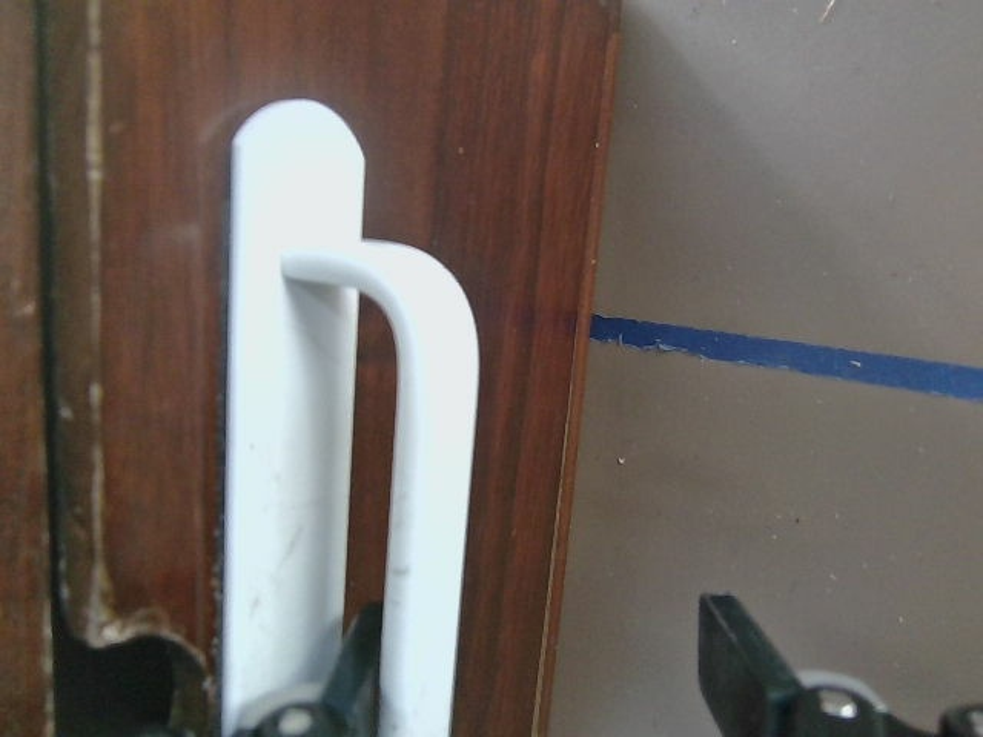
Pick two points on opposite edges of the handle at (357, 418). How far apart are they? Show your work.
Physical size ≈ 4.1 cm
Edge pixels: (227, 416), (473, 420)
Size in pixels = √((473 − 227)² + (420 − 416)²) = 246 px
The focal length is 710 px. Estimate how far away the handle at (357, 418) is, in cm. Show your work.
Depth = focal length × physical size / size in pixels = 710 × 4.1 / 246 = 11.8 cm
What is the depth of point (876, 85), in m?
0.21
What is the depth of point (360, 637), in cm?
13.6
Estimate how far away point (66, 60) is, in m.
0.09
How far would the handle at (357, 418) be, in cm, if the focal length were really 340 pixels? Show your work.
Depth = focal length × physical size / size in pixels = 340 × 4.1 / 246 = 5.7 cm
